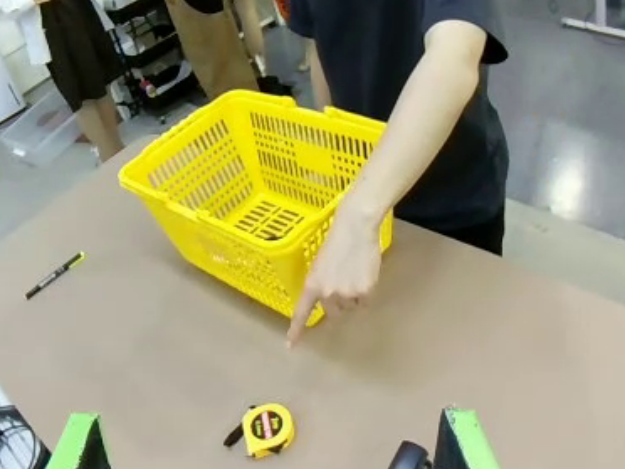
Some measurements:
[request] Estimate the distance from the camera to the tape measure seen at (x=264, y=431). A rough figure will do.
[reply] 680 mm
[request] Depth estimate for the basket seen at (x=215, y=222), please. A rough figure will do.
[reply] 714 mm
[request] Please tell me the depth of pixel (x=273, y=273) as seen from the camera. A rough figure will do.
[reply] 724 mm
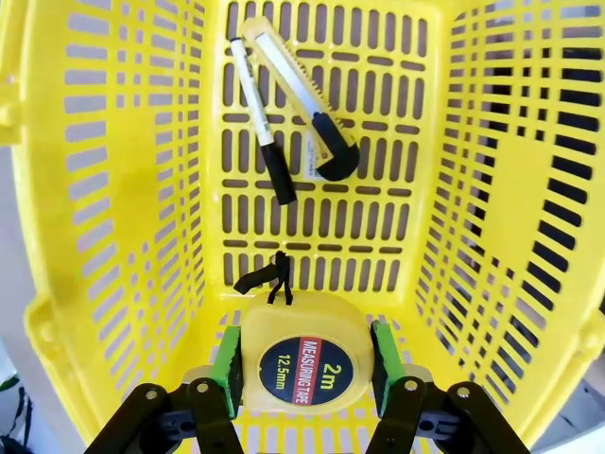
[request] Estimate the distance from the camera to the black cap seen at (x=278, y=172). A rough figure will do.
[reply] 258 mm
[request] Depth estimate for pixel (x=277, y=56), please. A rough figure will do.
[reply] 232 mm
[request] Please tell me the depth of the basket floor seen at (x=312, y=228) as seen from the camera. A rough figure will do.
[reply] 294 mm
